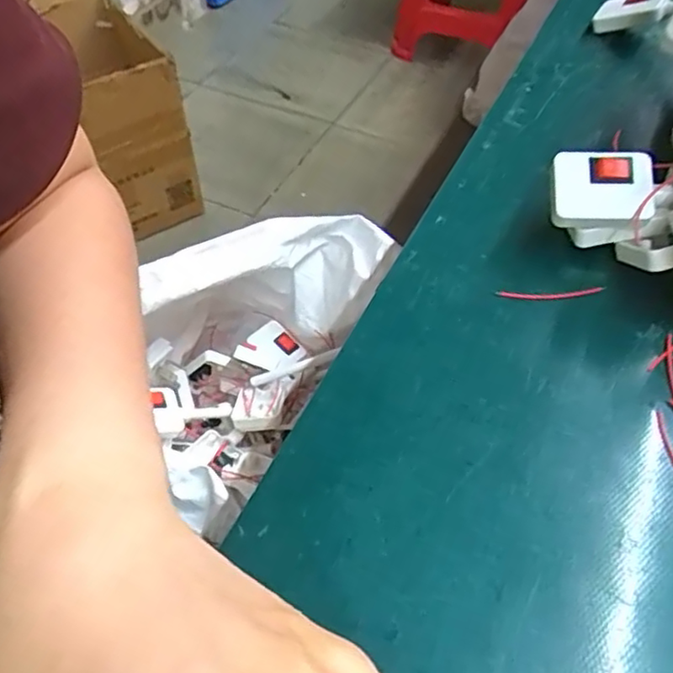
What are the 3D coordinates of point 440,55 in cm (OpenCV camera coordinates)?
(29.7, -80.3, 180.2)

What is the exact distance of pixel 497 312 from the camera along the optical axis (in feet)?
1.026

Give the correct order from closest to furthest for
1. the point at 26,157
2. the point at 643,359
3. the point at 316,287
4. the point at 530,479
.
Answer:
the point at 26,157 → the point at 530,479 → the point at 643,359 → the point at 316,287

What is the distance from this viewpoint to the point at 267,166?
4.765 feet

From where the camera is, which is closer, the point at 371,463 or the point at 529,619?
the point at 529,619

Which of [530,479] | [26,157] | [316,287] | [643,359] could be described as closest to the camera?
[26,157]

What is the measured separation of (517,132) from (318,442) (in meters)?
0.261

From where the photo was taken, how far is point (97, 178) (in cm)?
30.5

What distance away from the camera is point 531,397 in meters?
0.282

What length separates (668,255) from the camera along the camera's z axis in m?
0.303

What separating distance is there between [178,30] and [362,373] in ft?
5.748

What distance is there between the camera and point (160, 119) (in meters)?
1.195

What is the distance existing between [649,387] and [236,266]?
0.299 metres

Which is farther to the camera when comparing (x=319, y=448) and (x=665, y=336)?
(x=665, y=336)

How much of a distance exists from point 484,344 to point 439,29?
65.68 inches

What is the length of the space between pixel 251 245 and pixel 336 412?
0.811 ft

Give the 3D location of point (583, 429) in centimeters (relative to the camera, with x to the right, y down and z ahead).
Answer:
(10.7, 4.0, 27.4)

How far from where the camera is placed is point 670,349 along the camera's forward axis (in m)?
0.299

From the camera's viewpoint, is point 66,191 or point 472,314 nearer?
point 66,191

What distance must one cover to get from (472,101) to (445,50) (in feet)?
1.103

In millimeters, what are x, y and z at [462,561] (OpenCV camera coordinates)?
(47, 84, 238)

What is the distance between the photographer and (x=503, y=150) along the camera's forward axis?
0.399 meters

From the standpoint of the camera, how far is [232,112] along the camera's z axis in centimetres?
161.1
